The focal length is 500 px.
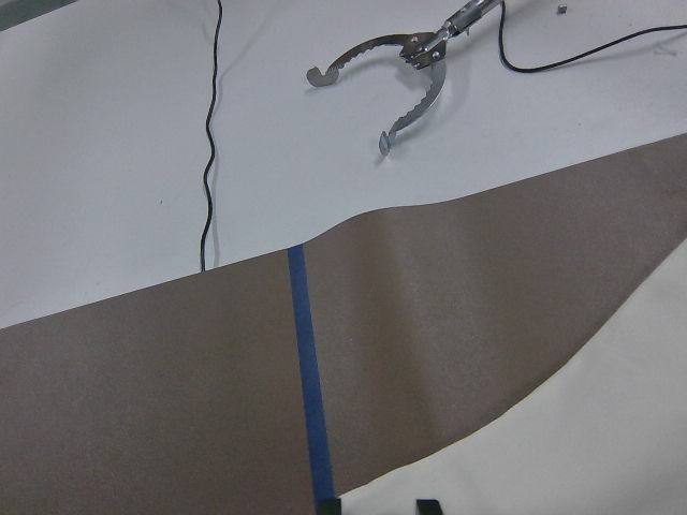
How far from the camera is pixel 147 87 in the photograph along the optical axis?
0.63 meters

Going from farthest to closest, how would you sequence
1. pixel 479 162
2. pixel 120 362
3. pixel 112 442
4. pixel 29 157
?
pixel 29 157 → pixel 479 162 → pixel 120 362 → pixel 112 442

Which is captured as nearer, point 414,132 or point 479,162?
point 479,162

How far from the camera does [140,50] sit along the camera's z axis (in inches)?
26.92

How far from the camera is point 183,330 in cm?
29.6

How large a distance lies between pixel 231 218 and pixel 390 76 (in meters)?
0.22

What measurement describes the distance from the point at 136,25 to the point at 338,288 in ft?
2.10

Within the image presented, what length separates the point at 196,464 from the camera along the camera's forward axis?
0.826 ft

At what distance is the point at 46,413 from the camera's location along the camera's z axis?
0.955ft

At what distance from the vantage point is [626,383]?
21.5cm

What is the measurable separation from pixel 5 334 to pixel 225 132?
0.30 meters

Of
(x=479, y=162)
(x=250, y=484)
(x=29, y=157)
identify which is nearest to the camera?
(x=250, y=484)

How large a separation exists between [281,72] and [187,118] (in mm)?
122

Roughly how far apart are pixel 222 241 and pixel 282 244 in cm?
6.2

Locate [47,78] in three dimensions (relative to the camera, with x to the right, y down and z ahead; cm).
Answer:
(-42.5, -26.1, 71.3)

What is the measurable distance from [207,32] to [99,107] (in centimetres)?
17.2

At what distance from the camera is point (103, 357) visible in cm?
30.1

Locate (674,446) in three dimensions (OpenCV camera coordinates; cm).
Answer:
(13.2, 7.5, 19.9)

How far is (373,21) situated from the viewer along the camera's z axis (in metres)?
0.58

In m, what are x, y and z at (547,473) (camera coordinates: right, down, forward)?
(0.084, 0.088, 0.205)

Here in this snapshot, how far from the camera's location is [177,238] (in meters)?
0.48

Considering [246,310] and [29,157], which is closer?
[246,310]

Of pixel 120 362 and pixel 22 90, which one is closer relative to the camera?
pixel 120 362
